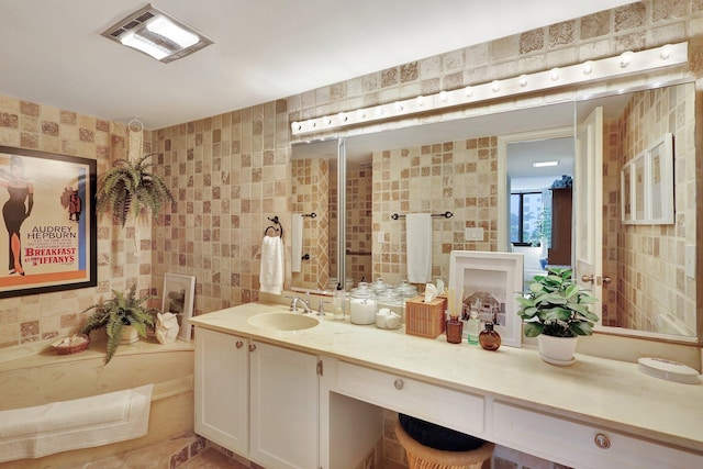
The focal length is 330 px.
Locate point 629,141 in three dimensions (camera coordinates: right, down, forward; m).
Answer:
(1.15, -0.39, 1.34)

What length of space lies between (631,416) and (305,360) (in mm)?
1167

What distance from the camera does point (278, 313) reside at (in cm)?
207

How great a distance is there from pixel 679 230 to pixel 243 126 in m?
2.55

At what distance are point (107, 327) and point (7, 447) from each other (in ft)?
2.88

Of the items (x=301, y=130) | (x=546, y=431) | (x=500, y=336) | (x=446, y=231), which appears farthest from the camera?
(x=301, y=130)

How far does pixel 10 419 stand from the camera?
1786 millimetres

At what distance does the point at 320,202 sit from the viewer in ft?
7.19

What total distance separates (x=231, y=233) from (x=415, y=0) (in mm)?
1969

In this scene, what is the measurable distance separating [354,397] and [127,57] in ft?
6.71

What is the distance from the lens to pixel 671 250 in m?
1.26

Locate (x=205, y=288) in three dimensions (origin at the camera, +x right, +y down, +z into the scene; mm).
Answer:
(-1199, 443, 2682)

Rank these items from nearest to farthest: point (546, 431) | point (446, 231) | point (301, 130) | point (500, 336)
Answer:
point (546, 431) < point (500, 336) < point (446, 231) < point (301, 130)

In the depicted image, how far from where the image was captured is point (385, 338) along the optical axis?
1579 millimetres

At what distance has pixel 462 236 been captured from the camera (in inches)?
66.4

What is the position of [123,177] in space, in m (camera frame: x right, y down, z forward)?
(-1.82, -0.46, 2.60)

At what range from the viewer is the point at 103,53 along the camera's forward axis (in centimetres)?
167

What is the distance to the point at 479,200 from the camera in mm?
1643

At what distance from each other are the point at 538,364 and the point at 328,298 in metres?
1.22

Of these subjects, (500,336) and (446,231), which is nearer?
(500,336)

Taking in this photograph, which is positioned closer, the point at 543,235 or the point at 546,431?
the point at 546,431

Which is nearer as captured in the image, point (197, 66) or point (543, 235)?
point (543, 235)

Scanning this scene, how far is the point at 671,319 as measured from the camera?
1266 mm
